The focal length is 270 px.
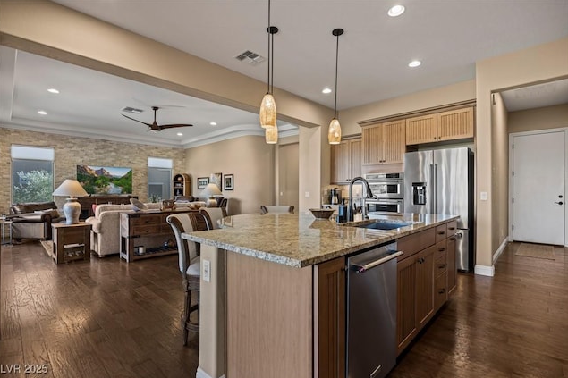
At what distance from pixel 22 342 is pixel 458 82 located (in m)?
6.29

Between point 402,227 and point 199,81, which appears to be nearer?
point 402,227

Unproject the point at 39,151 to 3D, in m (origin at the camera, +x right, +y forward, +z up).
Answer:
(-7.04, 7.83, 1.08)

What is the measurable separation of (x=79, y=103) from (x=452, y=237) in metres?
7.47

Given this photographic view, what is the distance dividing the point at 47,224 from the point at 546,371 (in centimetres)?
879

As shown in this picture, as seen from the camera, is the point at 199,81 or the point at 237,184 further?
the point at 237,184

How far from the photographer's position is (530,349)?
2050 mm

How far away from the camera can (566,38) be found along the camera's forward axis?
3276 millimetres

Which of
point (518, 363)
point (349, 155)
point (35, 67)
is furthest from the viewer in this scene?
point (349, 155)

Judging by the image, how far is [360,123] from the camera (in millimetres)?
5552

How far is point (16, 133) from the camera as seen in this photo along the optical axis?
749 centimetres

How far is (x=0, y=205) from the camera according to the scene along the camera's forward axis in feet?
23.4

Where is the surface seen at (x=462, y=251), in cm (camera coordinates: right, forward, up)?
(267, 407, -93)

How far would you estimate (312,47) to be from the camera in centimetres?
352

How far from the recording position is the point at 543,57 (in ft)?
11.3

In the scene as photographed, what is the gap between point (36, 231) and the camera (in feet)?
21.2

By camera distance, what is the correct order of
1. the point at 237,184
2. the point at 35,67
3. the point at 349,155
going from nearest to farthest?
the point at 35,67, the point at 349,155, the point at 237,184

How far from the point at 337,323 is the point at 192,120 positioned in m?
7.39

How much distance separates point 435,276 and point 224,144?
7.98 metres

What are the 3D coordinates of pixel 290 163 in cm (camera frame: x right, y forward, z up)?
(21, 900, 86)

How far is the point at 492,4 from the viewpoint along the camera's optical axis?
270cm

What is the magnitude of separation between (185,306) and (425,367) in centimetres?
181

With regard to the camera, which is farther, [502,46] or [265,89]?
[265,89]
